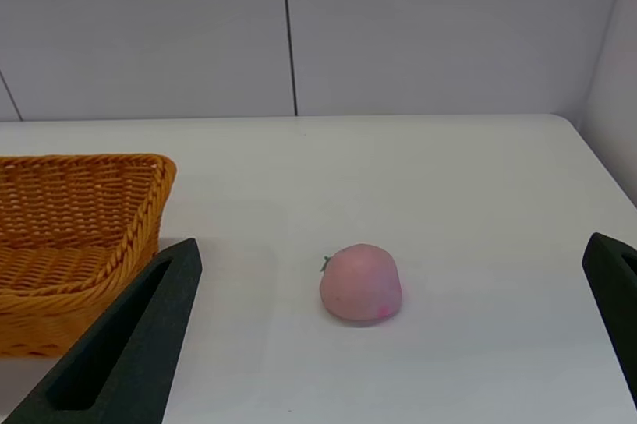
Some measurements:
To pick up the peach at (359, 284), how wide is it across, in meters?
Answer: Around 0.055 m across.
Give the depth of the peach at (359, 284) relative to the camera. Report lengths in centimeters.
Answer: The depth is 34.0 cm.
